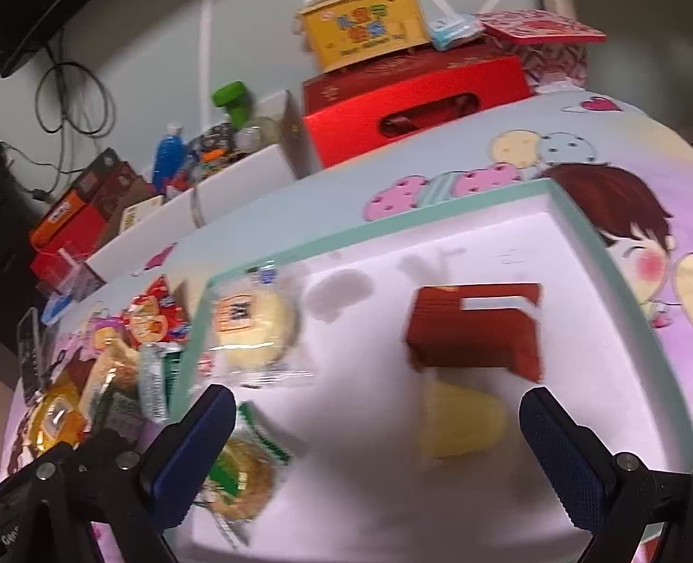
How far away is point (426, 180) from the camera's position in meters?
0.308

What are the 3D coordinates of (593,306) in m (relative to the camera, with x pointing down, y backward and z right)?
(0.015, -0.167, 0.148)

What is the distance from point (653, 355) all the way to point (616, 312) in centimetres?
4.0

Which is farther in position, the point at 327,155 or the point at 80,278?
the point at 80,278

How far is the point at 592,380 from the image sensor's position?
0.465 ft

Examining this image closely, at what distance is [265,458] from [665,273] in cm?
27.6

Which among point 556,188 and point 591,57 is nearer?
point 556,188

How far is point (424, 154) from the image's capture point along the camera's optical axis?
34.1 cm

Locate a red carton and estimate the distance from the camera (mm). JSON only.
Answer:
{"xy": [414, 112], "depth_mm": 426}

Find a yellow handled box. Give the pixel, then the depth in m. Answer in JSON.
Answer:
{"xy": [364, 26], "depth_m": 0.469}

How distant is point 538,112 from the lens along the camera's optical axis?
30.7cm

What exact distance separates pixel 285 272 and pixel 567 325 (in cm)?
19.4

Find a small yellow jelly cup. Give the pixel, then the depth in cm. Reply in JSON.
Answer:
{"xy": [461, 421], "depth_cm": 13.4}

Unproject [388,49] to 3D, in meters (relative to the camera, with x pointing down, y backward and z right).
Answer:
(-0.411, -0.500, 0.065)

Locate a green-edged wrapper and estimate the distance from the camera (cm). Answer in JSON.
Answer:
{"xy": [244, 474], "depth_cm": 16.4}

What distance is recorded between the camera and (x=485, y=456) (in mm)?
144

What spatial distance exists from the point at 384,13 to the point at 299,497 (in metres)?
0.653

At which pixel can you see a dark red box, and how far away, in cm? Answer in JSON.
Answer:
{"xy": [475, 332], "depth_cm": 16.4}

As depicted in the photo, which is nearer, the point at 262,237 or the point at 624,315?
the point at 624,315

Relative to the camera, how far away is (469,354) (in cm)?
16.6

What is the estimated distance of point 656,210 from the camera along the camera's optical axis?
0.173 meters

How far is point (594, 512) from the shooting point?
50mm
